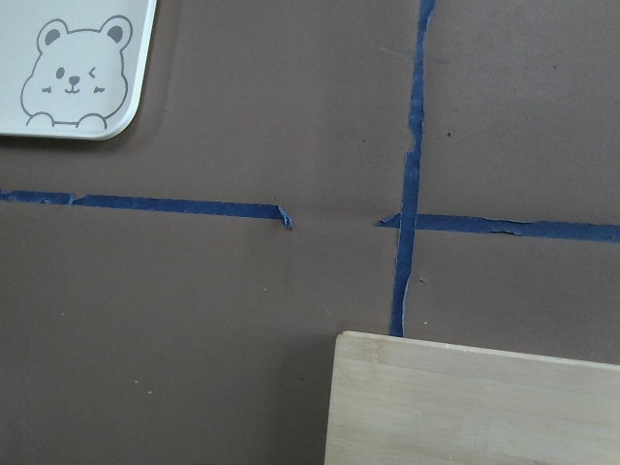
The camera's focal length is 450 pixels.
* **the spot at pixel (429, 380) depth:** 261mm
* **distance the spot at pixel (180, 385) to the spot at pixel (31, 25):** 352mm
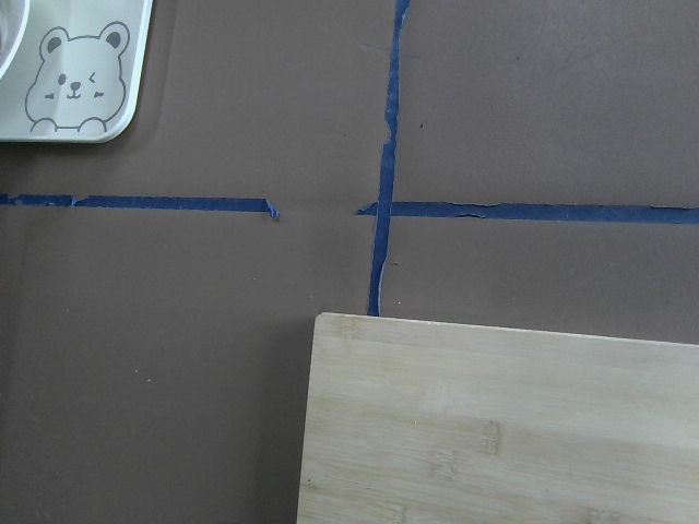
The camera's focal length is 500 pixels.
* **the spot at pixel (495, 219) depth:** 323mm
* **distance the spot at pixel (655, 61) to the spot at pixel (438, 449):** 269mm
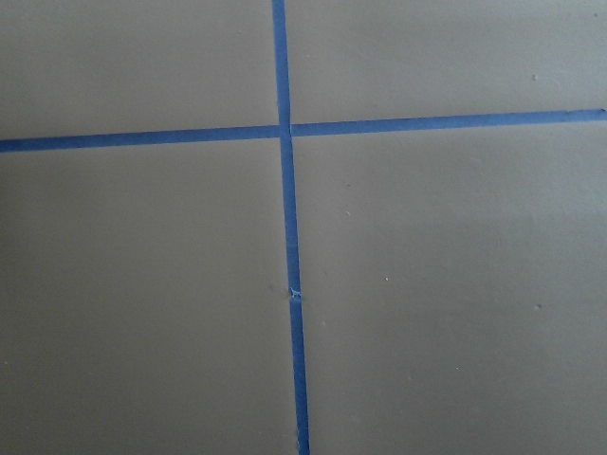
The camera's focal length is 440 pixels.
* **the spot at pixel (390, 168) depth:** 358mm
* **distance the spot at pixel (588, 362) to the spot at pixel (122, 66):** 457mm
